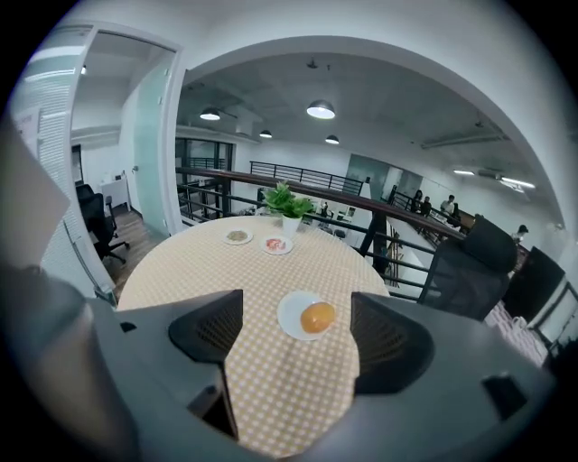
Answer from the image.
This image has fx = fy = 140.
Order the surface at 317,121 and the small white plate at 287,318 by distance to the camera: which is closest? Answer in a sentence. The small white plate at 287,318 is closer to the camera.
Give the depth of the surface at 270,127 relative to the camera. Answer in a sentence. The depth is 227.5 inches.
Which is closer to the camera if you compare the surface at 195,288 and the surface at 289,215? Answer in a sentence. The surface at 195,288 is the nearer one.
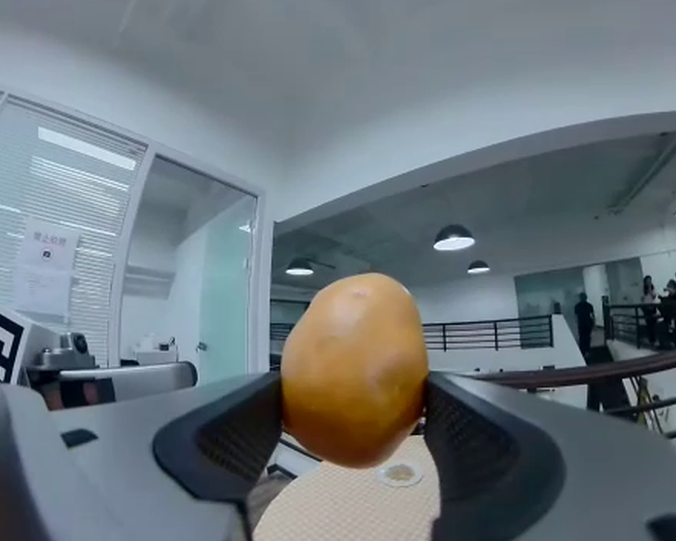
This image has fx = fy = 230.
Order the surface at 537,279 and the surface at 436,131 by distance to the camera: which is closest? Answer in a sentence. The surface at 436,131 is closer to the camera.
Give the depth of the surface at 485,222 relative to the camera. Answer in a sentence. The depth is 197.0 inches.
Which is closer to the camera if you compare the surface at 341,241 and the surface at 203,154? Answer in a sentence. The surface at 203,154 is the nearer one.
